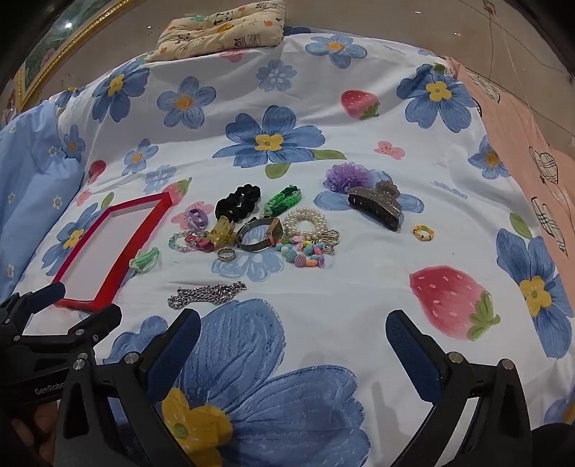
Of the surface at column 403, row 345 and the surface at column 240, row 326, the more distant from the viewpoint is the surface at column 240, row 326.
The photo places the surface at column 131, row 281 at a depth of 251mm.
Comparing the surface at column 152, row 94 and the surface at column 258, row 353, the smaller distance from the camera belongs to the surface at column 258, row 353.
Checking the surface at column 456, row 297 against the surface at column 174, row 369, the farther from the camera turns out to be the surface at column 456, row 297.
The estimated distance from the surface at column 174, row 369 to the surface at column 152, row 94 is 726mm.
